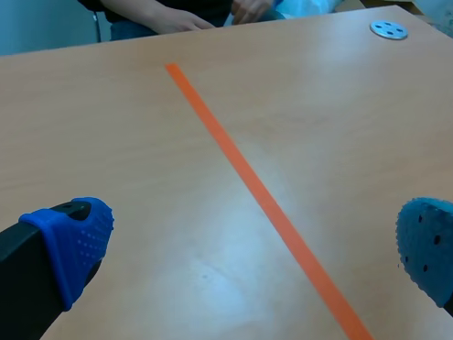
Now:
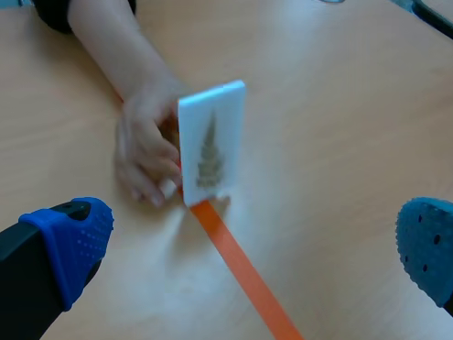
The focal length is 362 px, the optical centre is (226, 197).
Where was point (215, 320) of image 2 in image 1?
[300, 331]
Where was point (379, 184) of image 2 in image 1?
hidden
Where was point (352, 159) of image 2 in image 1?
[421, 191]
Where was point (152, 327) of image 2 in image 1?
[244, 333]
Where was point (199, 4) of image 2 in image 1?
[272, 40]
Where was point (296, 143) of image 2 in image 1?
[367, 173]
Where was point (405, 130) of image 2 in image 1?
out of view
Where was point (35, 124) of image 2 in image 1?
[134, 145]
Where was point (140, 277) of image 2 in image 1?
[232, 287]
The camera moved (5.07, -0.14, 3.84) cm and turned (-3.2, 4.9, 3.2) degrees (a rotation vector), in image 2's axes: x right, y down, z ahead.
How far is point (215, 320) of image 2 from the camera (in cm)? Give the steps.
Same point in image 1: (300, 331)
Lens distortion: small
Corrected for the turn = (300, 331) rotated by (3.2, -4.9, -3.2) degrees = (274, 303)
Parallax in x = 274 − 215 = 59 px
Pixels from centre = 274 − 226 = 48 px
Depth = (focal length × move right − pixels from centre × move ahead) ÷ parallax = (362 × 5.07 − 48 × 3.84) ÷ 59 = (1835.34 − 184.32) ÷ 59 = 1651.02 ÷ 59 = 28.0 cm
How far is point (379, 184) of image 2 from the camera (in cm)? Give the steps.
Same point in image 1: hidden, so can't triangulate
Estimated depth ≈ 38.3 cm
